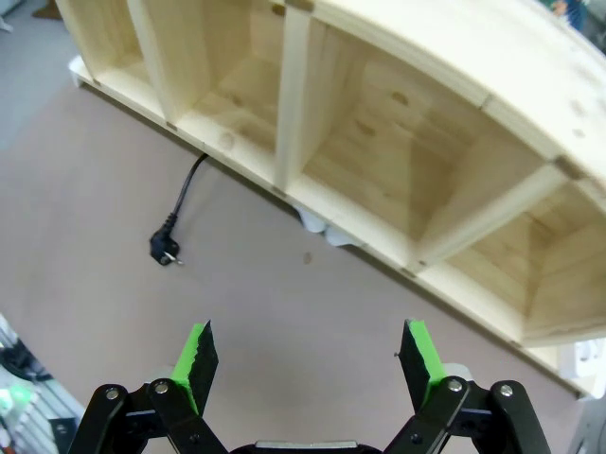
I'd like the distance from the camera to the spot at pixel [151, 342].
(1) 40.4 centimeters (2) 68.8 centimeters (3) 117.2 centimeters (4) 23.7 centimeters

(1)

Along the viewing direction, how far away is the plug at [166, 250]?
(1) 42.5 centimeters (2) 28.5 centimeters

(1)

Tell me how far into the scene the spot at pixel [80, 348] sits, measured from the camera.
(1) 20.3 centimeters (2) 38.4 centimeters

(2)

Tell me the distance from the viewpoint to the spot at pixel [349, 339].
(1) 43.5 centimeters (2) 20.2 centimeters

(1)

Find the depth of the spot at pixel [258, 397].
(1) 21.2 centimeters (2) 140.4 centimeters (3) 39.8 centimeters (4) 74.7 centimeters

(3)

How far apart are the spot at pixel [80, 348] and the plug at [166, 250] in real space, point to point?
(1) 19.2 centimeters (2) 34.3 centimeters

(1)

